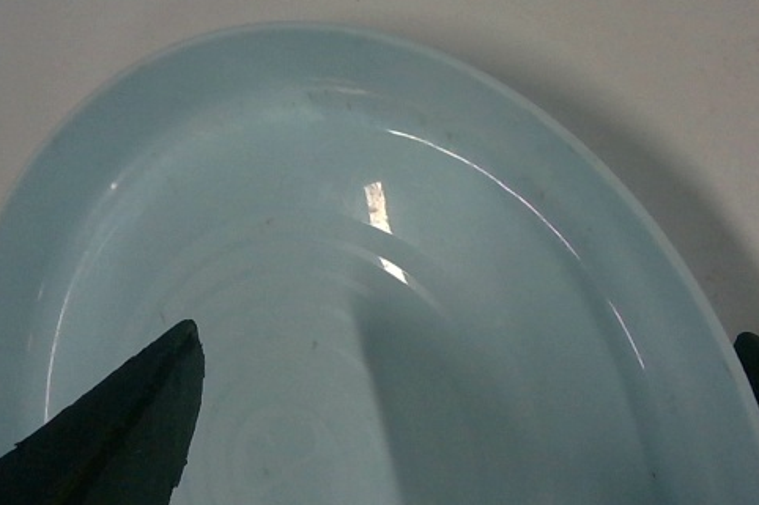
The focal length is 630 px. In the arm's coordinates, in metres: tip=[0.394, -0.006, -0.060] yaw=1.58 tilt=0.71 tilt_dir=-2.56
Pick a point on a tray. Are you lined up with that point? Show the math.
Tray: pixel (366, 334)
Spot straight below the gripper: (494, 335)
Error right in the picture ≈ -0.026 m
Error up in the picture ≈ -0.001 m
Picture right, in the arm's axes = (cos(yaw), sin(yaw)) = (cos(1.58), sin(1.58)) = (-0.009, 1.000)
Picture up, in the arm's axes = (-sin(yaw), cos(yaw)) = (-1.000, -0.009)
Move = error right × picture right + error up × picture up = -0.026 × (-0.009, 1.000) + (-0.001) × (-1.000, -0.009) = (0.001, -0.026) m
Target = tip + move = (0.394, -0.006) + (0.001, -0.026) = (0.395, -0.032) m
Distance to move = √(0.001² + (-0.026)²) = 0.026 m
Lined up (within 0.02 m)? 0.026 ≥ 0.02, so no
